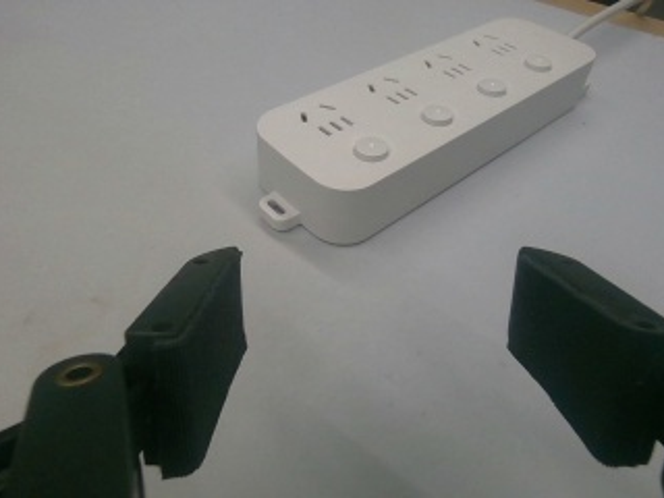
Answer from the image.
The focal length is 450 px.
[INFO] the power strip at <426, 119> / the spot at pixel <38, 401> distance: 18.4 cm
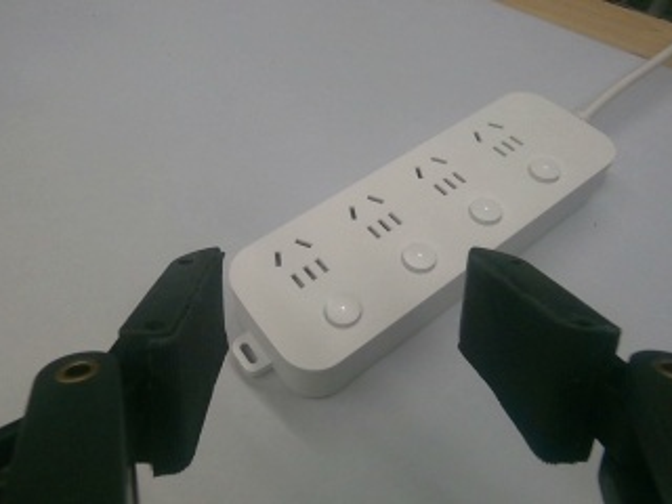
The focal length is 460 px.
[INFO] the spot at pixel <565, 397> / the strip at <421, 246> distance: 13.0 cm
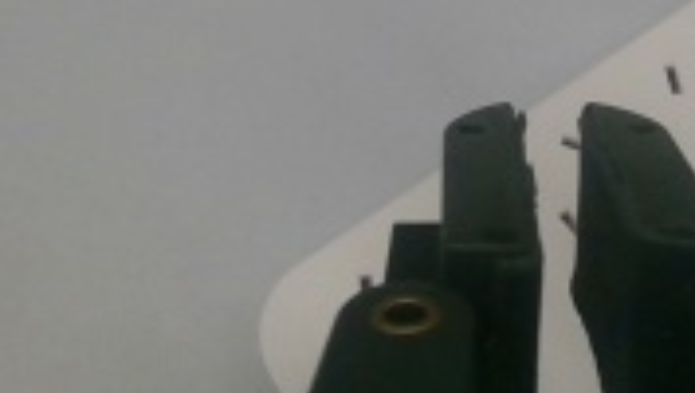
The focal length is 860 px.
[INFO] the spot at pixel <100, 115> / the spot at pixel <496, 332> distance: 19.1 cm
